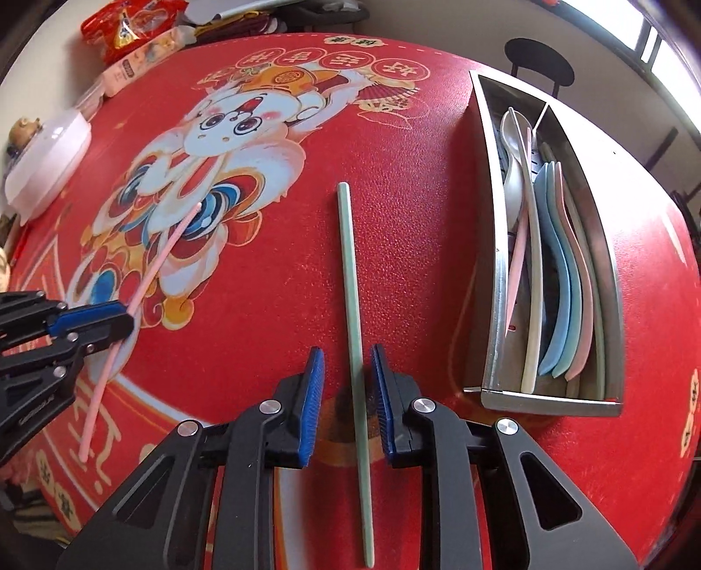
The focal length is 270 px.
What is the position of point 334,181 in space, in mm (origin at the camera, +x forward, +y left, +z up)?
(170, 7, 73)

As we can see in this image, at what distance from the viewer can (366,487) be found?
105 millimetres

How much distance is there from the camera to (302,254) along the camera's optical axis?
0.151 meters

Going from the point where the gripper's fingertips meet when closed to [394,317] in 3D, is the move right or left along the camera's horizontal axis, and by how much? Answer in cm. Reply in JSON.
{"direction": "right", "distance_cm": 2.4}

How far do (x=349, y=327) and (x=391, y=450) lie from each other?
0.073 meters

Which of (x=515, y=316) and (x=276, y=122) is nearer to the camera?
(x=515, y=316)

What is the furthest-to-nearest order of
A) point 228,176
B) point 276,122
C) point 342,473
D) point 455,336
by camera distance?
point 276,122
point 228,176
point 455,336
point 342,473

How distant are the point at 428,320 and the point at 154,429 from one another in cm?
17.1

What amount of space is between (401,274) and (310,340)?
5.9 cm

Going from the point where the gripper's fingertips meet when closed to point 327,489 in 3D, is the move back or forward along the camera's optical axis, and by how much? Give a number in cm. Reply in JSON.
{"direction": "back", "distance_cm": 2.3}

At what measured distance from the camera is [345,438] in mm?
116

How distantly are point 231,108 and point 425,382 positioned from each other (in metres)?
0.300

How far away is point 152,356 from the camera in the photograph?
0.132 m

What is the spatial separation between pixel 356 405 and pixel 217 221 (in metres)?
0.143

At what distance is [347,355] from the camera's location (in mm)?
130

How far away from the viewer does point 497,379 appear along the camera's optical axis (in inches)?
3.32

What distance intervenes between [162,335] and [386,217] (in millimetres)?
155

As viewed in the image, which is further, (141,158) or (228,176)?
(141,158)

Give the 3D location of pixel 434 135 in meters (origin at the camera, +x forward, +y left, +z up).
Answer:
(0.188, -0.073, 0.129)

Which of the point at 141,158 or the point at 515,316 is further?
the point at 141,158

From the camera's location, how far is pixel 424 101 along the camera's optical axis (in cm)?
20.9

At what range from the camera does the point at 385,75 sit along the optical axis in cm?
23.3

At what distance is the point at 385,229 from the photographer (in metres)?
0.155

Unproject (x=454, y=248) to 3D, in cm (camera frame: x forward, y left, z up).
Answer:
(15.0, -6.4, 2.6)

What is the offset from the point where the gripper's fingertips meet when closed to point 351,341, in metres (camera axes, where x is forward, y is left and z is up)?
(0.000, -0.002, 0.013)

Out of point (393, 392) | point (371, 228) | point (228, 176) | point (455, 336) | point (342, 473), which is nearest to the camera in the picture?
point (393, 392)

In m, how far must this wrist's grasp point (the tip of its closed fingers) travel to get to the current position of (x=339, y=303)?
0.033
